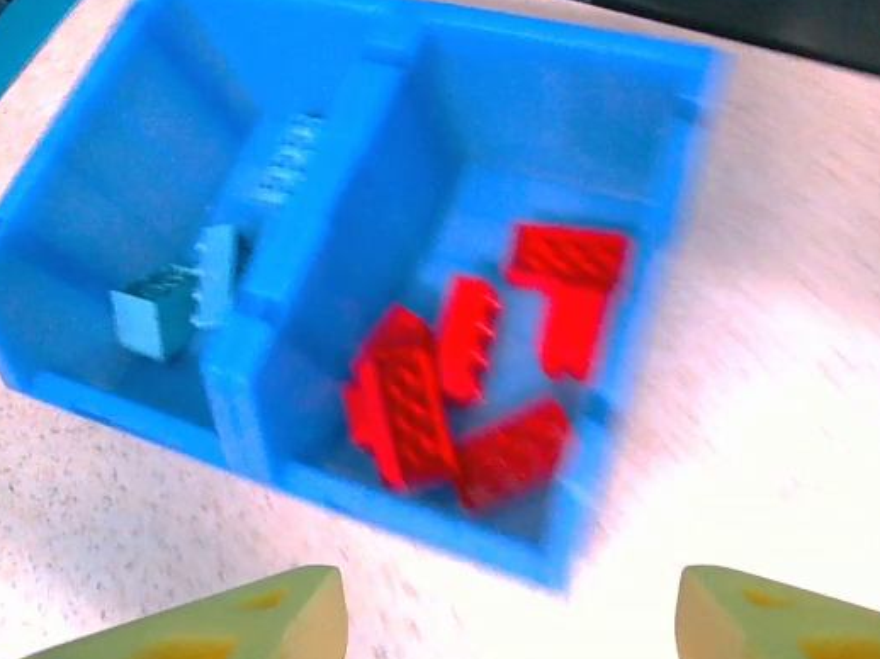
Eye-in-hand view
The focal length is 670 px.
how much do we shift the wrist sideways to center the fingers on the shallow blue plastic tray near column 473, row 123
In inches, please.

From here, 0.7 inches left.

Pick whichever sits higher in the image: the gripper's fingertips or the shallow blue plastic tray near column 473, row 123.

In the image, the shallow blue plastic tray near column 473, row 123 appears higher than the gripper's fingertips.

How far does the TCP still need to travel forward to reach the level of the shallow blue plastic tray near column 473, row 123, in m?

I'd say 0.317 metres.

